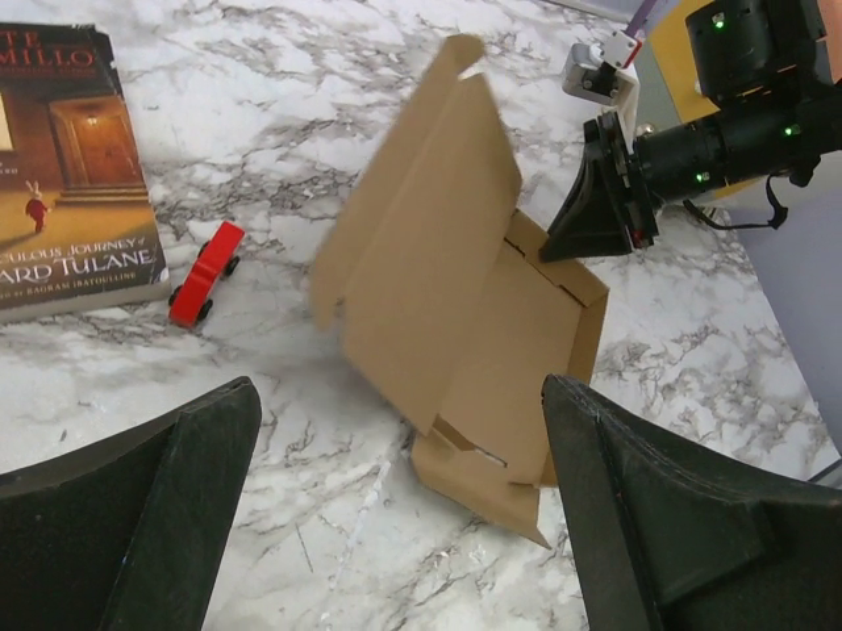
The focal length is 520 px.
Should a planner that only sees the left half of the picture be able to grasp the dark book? yes
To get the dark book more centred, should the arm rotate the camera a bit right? no
